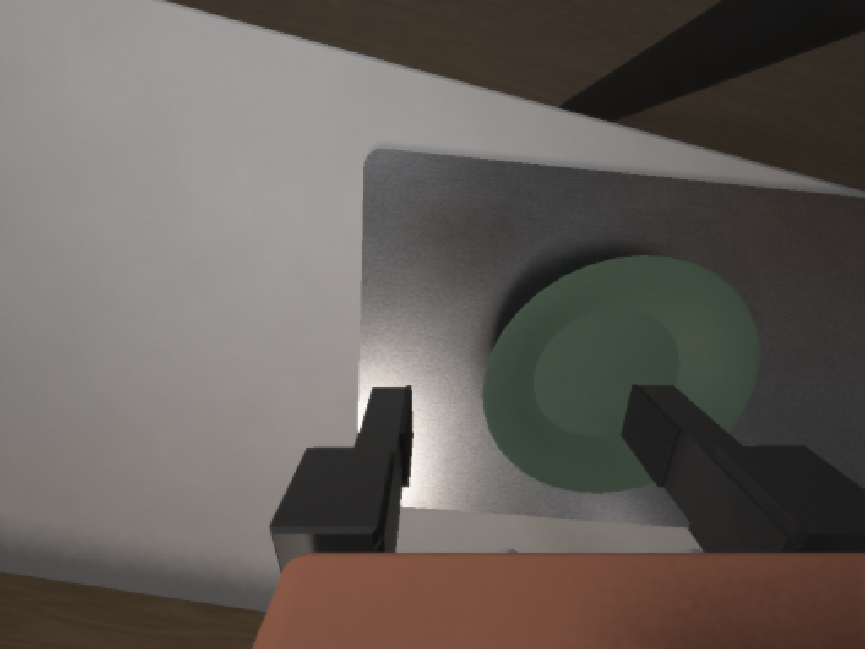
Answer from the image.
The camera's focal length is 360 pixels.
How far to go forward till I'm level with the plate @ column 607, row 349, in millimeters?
130

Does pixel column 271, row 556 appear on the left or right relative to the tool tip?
left

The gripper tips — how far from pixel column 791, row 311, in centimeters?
26.3

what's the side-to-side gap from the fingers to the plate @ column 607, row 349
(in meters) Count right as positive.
+0.096

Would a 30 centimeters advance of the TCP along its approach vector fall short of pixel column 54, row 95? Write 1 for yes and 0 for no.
0

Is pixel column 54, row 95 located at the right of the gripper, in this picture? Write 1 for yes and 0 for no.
0

